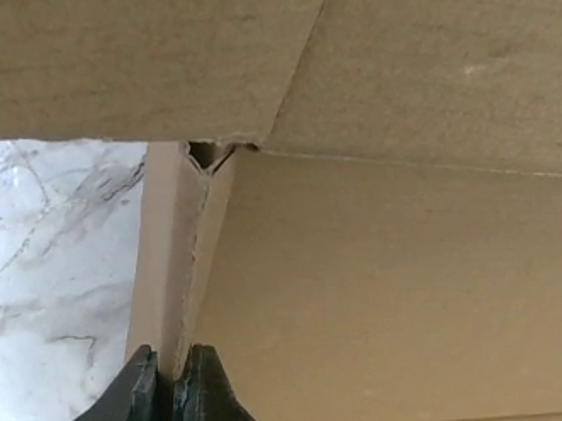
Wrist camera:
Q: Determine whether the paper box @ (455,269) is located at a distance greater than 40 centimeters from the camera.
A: No.
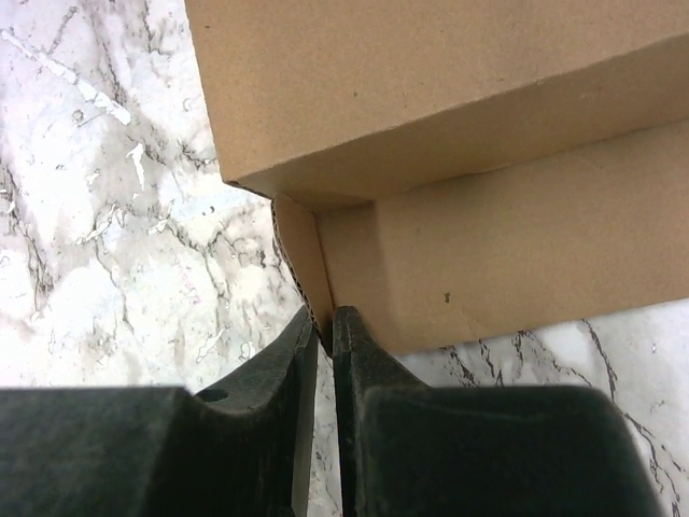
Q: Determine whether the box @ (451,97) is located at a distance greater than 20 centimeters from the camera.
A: No.
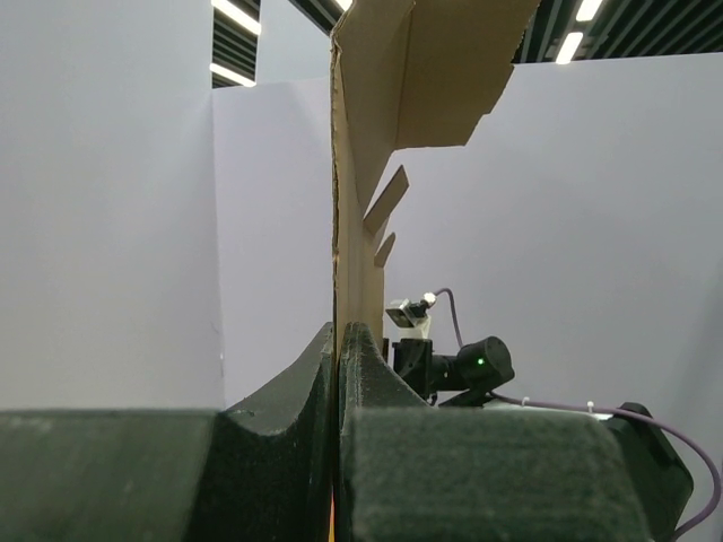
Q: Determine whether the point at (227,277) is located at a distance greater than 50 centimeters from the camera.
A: Yes.
